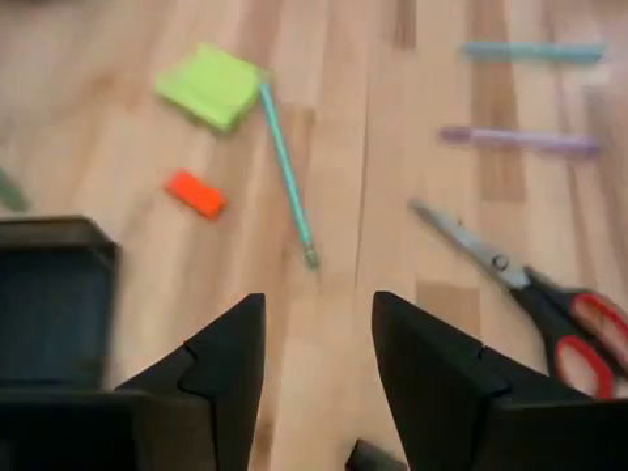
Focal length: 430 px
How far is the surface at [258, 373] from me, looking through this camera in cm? Its depth is about 9.2 centimetres.
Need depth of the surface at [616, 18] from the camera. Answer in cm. Estimated at 45.0 centimetres.
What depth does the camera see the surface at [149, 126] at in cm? About 34.9 centimetres from the camera.
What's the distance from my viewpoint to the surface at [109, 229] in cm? The camera is 30.6 centimetres from the surface at [109, 229].
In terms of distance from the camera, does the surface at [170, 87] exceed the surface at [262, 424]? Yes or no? yes
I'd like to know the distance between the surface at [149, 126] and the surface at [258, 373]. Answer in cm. Roughly 31.1 centimetres.
